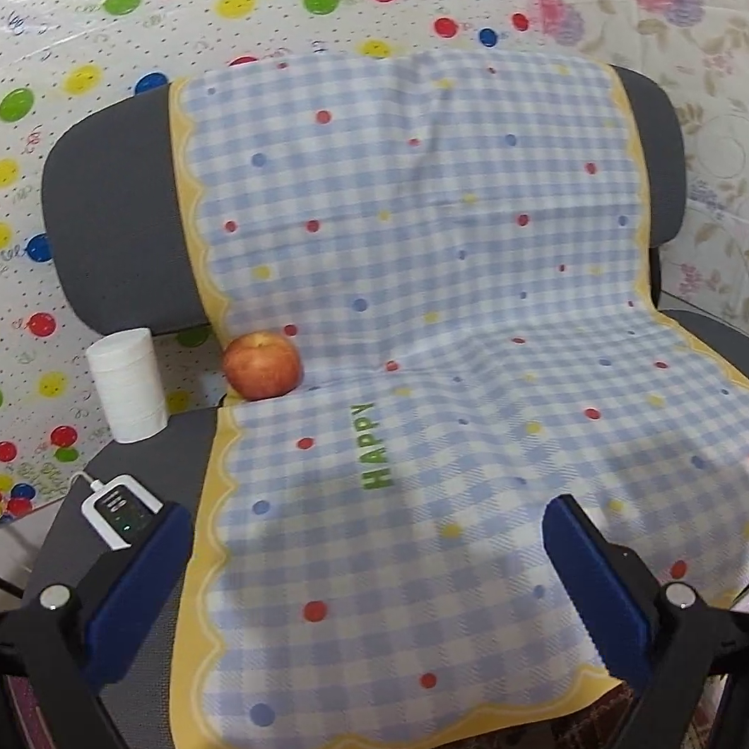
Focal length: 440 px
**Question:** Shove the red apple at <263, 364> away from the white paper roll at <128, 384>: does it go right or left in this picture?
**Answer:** Right.

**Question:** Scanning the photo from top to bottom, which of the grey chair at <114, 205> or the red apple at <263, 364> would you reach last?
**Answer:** The red apple.

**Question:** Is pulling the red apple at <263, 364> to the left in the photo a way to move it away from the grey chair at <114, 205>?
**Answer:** No.

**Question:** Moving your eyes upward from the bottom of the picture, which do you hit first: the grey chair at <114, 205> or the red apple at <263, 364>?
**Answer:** The red apple.

